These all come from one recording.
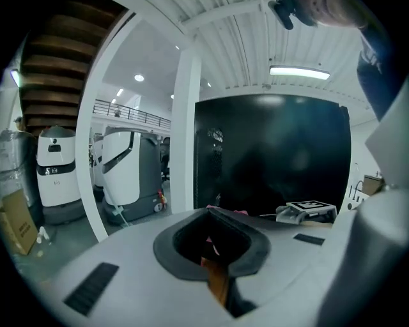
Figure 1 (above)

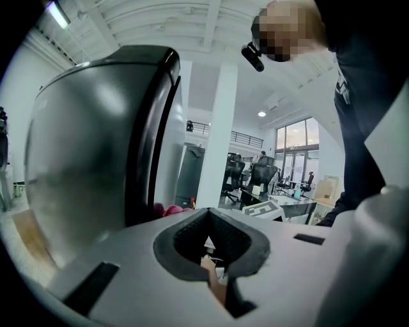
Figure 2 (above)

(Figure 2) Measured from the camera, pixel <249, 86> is 4.042 m away.
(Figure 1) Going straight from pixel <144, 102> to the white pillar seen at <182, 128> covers 6.648 m.
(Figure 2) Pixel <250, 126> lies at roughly 6.991 m from the camera.
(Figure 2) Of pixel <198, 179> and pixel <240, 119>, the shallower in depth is pixel <198, 179>.
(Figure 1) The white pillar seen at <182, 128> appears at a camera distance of 0.985 m.
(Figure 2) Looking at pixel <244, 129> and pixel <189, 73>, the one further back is pixel <244, 129>.
